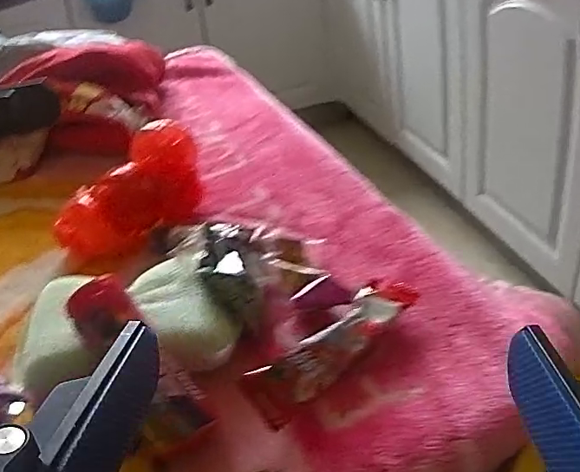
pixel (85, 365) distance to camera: 26 cm
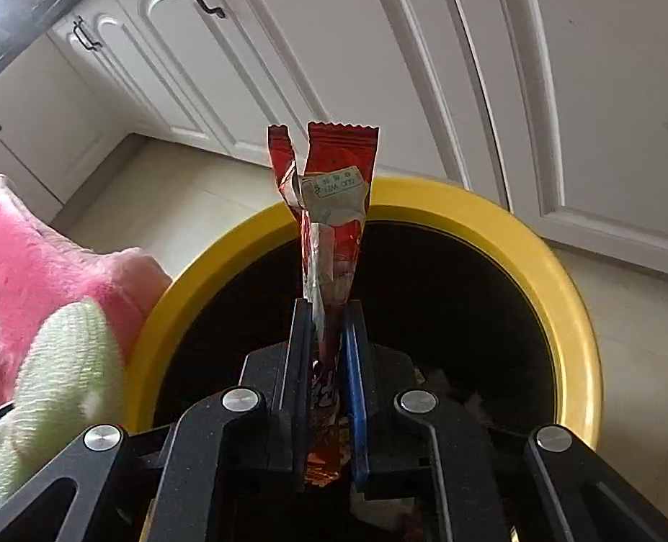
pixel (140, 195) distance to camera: 147 cm
